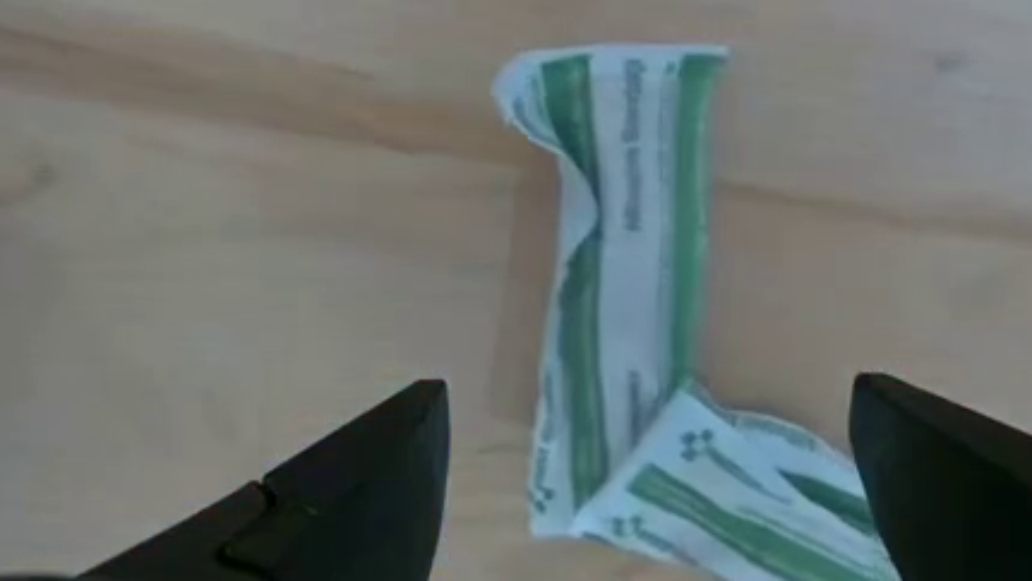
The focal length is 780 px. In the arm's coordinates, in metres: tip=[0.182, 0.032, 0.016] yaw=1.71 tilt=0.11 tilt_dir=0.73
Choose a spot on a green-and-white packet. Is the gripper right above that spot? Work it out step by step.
Green-and-white packet: at (687, 478)
Spot straight below the gripper: (630, 341)
Gap right in the image ≈ 0.010 m
Gap up in the image ≈ -0.026 m
Image right, in the arm's axes = (cos(yaw), sin(yaw)) = (cos(1.71), sin(1.71)) = (-0.139, 0.990)
Image up, in the arm's axes = (-sin(yaw), cos(yaw)) = (-0.990, -0.139)
Move = gap right × image right + gap up × image up = 0.010 × (-0.139, 0.990) + (-0.026) × (-0.990, -0.139) = (0.024, 0.014) m
Target = tip + move = (0.182, 0.032) + (0.024, 0.014) = (0.206, 0.046) m
Distance to move = √(0.024² + 0.014²) = 0.028 m
Lined up (within 0.02 m)? 0.028 ≥ 0.02, so no
